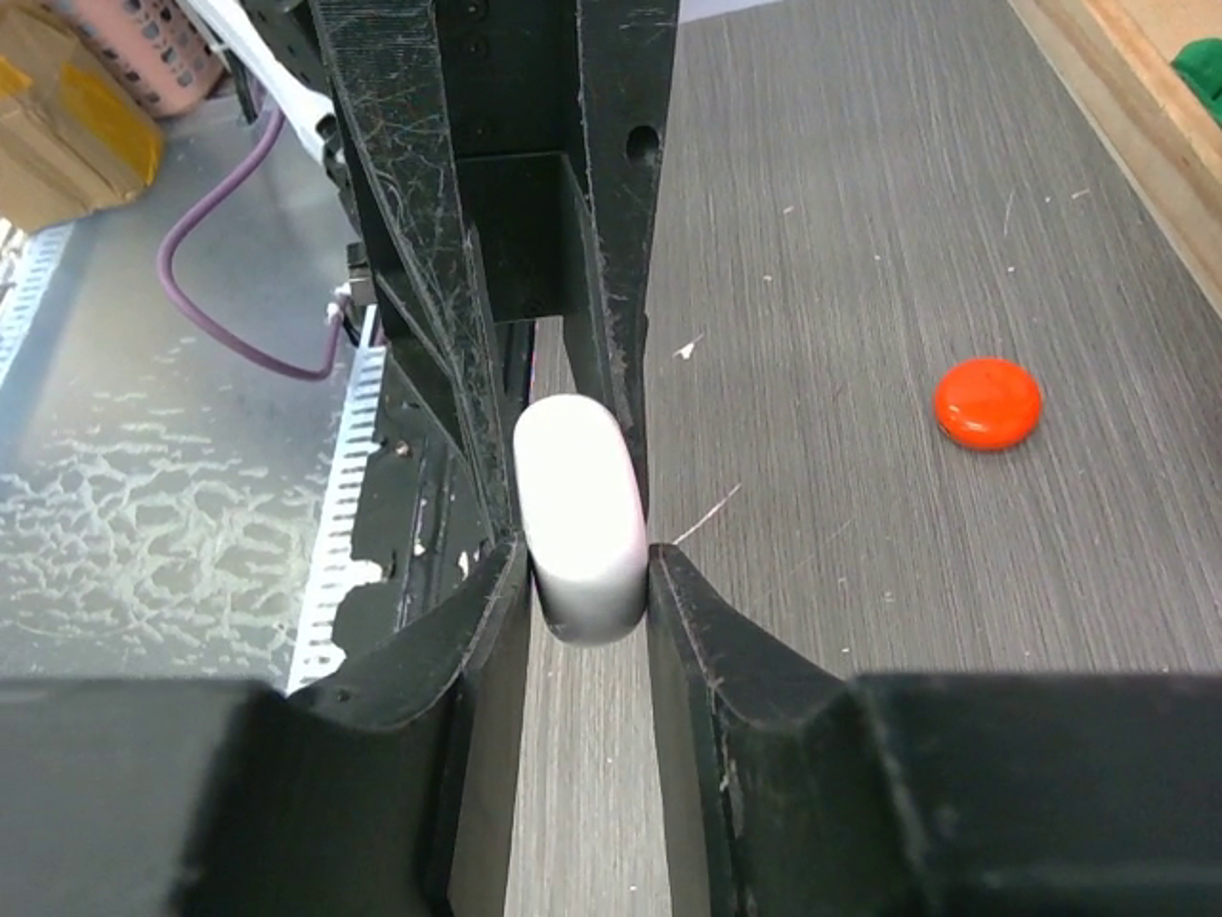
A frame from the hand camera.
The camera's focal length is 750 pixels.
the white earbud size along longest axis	4.5 cm
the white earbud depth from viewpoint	12.8 cm
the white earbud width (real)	2.0 cm
